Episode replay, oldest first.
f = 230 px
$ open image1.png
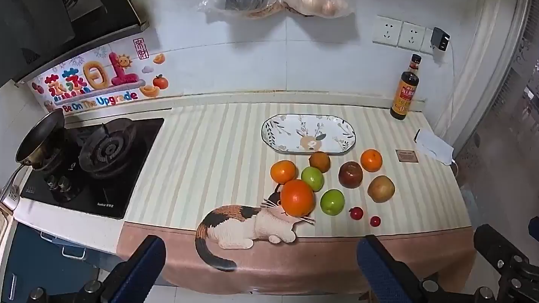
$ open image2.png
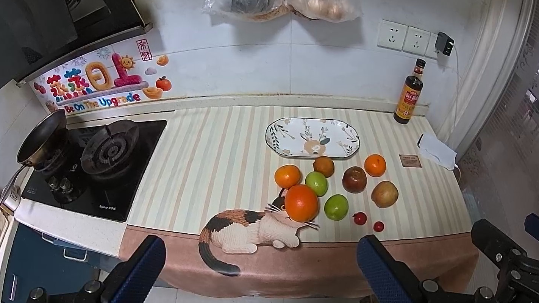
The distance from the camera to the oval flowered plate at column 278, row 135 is 698 mm.
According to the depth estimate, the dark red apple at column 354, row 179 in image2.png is 538 mm from the camera.
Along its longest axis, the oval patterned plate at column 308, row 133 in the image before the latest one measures 286 mm.
